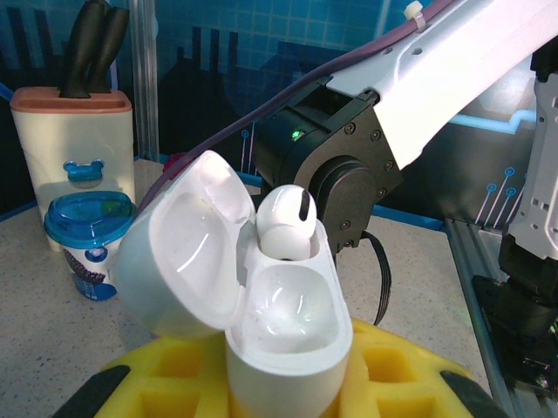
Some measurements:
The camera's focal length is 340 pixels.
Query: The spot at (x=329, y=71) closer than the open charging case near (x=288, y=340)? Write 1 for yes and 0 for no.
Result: 0
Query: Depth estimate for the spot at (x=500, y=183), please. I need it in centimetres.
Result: about 67.0 centimetres
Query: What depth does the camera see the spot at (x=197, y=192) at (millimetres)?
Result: about 72 millimetres
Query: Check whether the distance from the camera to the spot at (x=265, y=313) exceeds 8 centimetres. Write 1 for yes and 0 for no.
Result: 0
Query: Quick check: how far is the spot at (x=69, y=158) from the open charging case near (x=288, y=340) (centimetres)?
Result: about 45.8 centimetres
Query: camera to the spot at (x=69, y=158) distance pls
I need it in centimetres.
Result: about 42.1 centimetres
